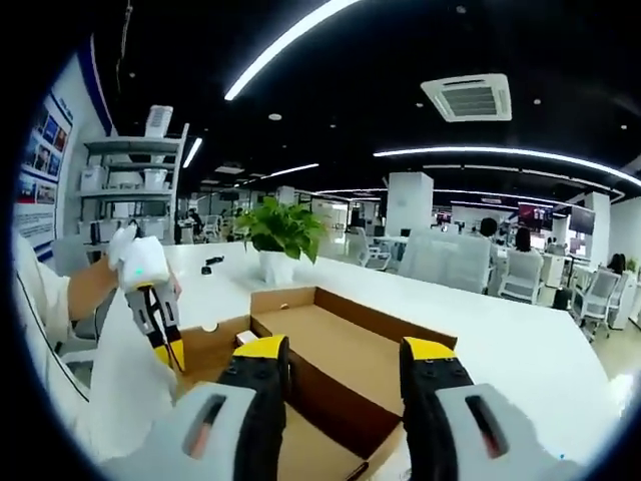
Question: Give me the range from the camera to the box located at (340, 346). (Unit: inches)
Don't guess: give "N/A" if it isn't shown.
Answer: 10.9

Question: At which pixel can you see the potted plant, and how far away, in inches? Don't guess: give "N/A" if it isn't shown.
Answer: (280, 235), 28.2 in

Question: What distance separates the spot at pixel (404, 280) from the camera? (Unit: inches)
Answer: 37.4

